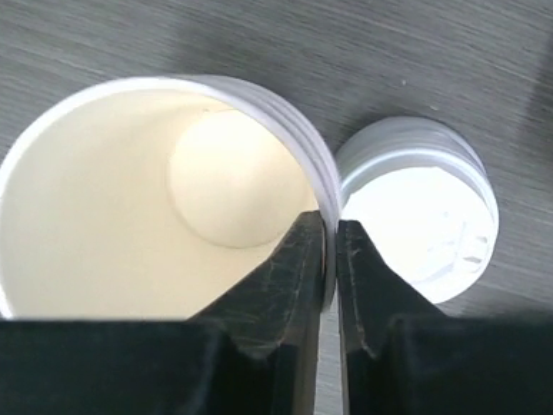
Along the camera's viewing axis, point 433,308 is 3.4 in out.
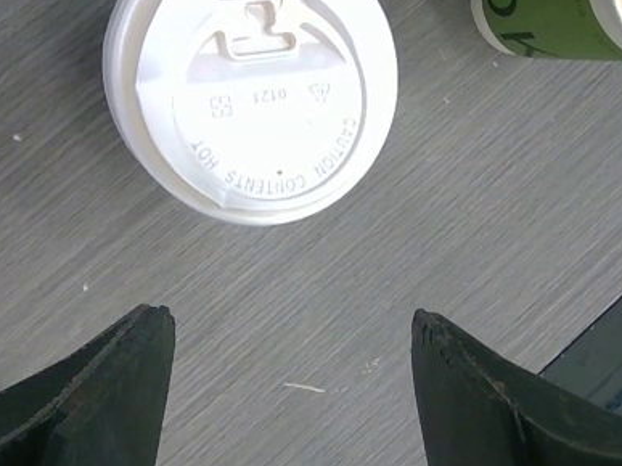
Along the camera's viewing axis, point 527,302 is 14.8 in out.
